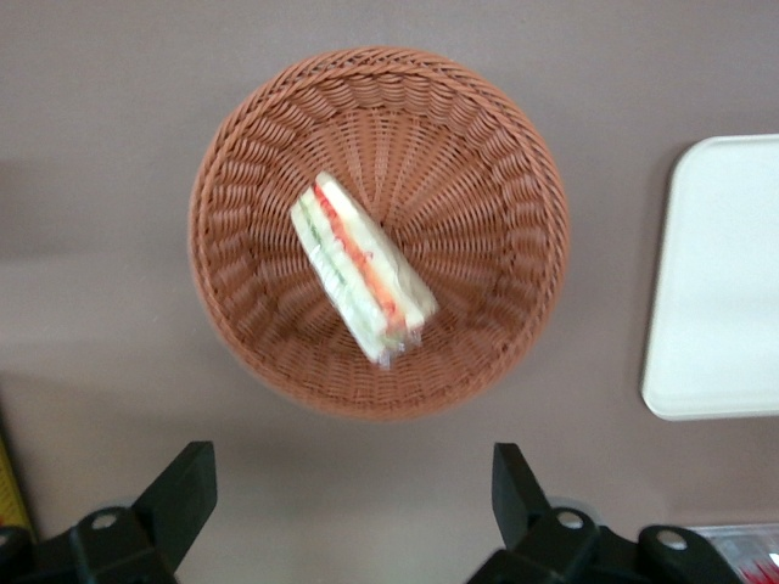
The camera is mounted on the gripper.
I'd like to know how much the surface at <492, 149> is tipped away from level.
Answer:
about 65 deg
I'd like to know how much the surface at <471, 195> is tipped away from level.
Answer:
about 4 deg
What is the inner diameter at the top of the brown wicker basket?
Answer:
about 0.274 m
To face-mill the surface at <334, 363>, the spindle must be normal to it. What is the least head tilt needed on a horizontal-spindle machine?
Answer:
about 31 deg
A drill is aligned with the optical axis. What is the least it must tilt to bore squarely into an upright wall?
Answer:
about 72 deg
